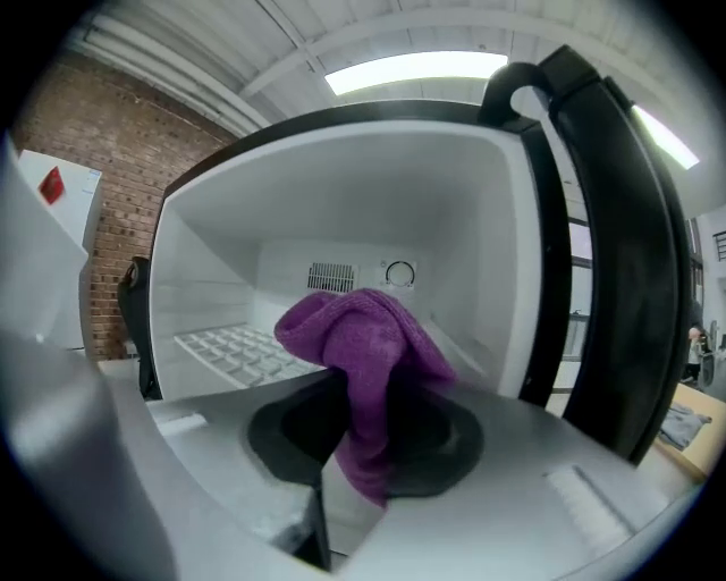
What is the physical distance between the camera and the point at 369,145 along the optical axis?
71 millimetres

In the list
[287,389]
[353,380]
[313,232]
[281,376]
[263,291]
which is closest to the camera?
[287,389]

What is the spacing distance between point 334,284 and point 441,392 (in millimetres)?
246

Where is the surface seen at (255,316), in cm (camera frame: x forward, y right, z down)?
(32.7, -23.7, 5.8)

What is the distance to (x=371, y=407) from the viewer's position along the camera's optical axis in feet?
0.283

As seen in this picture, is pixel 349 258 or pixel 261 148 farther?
pixel 349 258

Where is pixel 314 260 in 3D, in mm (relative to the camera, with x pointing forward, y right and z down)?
(298, -93, -51)

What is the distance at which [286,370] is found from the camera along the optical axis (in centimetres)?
16.8

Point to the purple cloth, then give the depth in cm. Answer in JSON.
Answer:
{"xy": [370, 364], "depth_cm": 8.6}

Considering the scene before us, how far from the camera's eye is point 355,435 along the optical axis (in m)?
0.090

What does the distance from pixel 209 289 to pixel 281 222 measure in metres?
0.180

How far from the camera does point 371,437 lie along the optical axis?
0.088m

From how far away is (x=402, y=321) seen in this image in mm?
91

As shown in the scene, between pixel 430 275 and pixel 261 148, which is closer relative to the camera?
pixel 261 148

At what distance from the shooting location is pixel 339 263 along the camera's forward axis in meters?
0.287

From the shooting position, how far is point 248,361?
166 mm

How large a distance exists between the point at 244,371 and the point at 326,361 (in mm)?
118
